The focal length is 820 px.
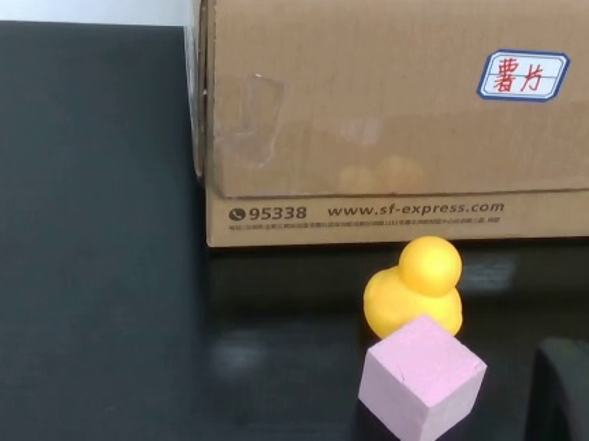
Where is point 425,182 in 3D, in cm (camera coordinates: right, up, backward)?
(6.7, 2.0, -42.6)

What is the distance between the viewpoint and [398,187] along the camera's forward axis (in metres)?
0.426

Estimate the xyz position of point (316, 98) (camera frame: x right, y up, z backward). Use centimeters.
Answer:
(1.0, 5.6, -37.7)

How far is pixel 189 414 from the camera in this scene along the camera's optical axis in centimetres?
36.3

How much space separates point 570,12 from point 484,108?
2.26 inches

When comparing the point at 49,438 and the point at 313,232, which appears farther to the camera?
the point at 313,232

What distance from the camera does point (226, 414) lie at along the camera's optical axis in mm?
365

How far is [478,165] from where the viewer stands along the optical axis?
1.384ft

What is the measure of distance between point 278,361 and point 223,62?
0.141 metres

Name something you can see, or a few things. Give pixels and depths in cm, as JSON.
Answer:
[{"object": "pink cube", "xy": [420, 381], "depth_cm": 34.6}]

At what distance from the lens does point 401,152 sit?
408 millimetres

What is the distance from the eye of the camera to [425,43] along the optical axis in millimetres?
363

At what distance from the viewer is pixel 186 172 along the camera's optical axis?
1.610 ft

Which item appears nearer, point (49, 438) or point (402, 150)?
point (49, 438)

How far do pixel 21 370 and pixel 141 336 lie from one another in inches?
2.19

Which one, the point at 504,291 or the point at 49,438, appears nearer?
the point at 49,438

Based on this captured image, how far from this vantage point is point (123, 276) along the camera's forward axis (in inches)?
16.59
